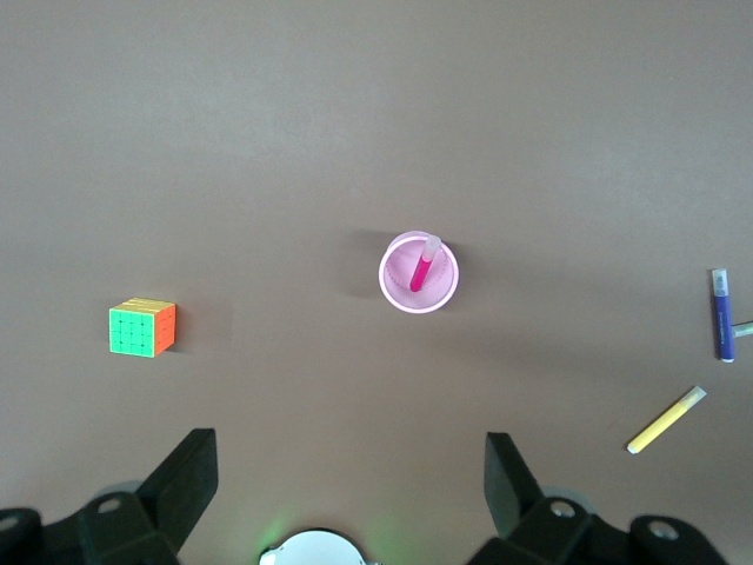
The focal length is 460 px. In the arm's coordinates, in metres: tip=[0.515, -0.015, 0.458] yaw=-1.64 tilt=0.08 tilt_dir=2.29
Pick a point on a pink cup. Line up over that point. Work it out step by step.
Pink cup: at (398, 264)
Where the gripper would land: (391, 288)
Offset right in the picture: about 0.008 m
Offset up in the picture: about 0.028 m
Picture right, in the arm's axes = (cos(yaw), sin(yaw)) = (cos(-1.64), sin(-1.64)) = (-0.069, -0.998)
Picture up, in the arm's axes = (-sin(yaw), cos(yaw)) = (0.998, -0.069)
Move = offset right * picture right + offset up * picture up = 0.008 * (-0.069, -0.998) + 0.028 * (0.998, -0.069) = (0.027, -0.010) m
New position = tip + move = (0.515, -0.015) + (0.027, -0.010) = (0.542, -0.025) m
Length of the move = sqrt(0.027^2 + (-0.010)^2) = 0.029 m
Lined up before moving (within 0.02 m)? 0.029 >= 0.02, so no
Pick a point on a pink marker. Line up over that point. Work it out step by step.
Pink marker: at (432, 241)
Where the gripper would land: (391, 288)
Offset right in the picture: about 0.050 m
Offset up in the picture: about 0.060 m
Picture right, in the arm's axes = (cos(yaw), sin(yaw)) = (cos(-1.64), sin(-1.64)) = (-0.069, -0.998)
Picture up, in the arm's axes = (-sin(yaw), cos(yaw)) = (0.998, -0.069)
Move = offset right * picture right + offset up * picture up = 0.050 * (-0.069, -0.998) + 0.060 * (0.998, -0.069) = (0.056, -0.054) m
New position = tip + move = (0.515, -0.015) + (0.056, -0.054) = (0.571, -0.069) m
Length of the move = sqrt(0.056^2 + (-0.054)^2) = 0.078 m
Lined up before moving (within 0.02 m)? 0.078 >= 0.02, so no
